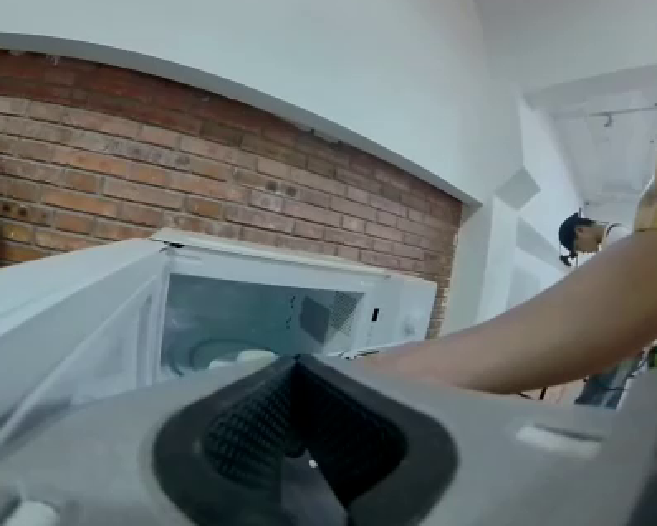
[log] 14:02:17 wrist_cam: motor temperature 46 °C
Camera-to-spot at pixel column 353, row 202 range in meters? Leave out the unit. 0.971
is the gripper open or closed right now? the gripper looks closed, with its dark fingertips meeting at the tip.
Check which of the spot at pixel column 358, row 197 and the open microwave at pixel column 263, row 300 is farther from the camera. spot at pixel column 358, row 197
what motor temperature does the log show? the log shows a motor temperature of 46 °c.
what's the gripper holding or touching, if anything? nothing that i can see
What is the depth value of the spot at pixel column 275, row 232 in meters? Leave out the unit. 0.815
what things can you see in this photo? there's a white microwave, a brick wall, white walls, someone's bare arm, a person in a dark cap in the background and the gripper itself.
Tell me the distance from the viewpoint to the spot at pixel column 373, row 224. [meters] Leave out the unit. 1.039
